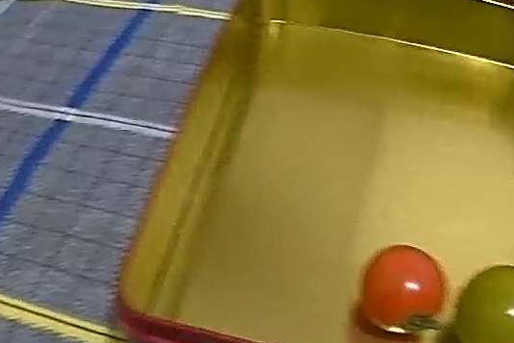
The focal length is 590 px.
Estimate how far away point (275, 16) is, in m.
0.329
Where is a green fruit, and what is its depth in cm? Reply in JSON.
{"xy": [502, 320], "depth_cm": 18.1}
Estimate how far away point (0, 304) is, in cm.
21.9
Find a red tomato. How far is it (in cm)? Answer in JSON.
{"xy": [402, 281], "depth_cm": 19.4}
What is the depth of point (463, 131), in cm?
28.1
